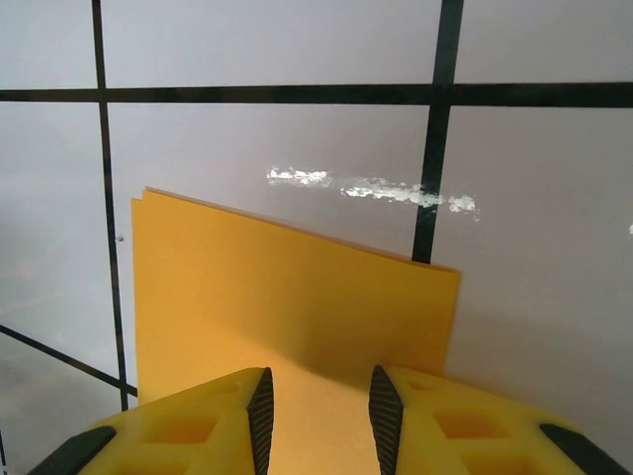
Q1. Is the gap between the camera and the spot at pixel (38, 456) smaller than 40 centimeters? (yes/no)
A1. Yes.

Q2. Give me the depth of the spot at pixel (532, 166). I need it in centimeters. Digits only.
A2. 6.9

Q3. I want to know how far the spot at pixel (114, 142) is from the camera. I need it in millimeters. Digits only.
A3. 118

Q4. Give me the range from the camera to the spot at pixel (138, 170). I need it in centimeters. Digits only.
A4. 11.6

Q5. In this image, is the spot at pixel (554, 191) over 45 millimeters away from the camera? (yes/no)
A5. Yes.

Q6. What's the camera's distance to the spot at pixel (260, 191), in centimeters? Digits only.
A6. 9.7

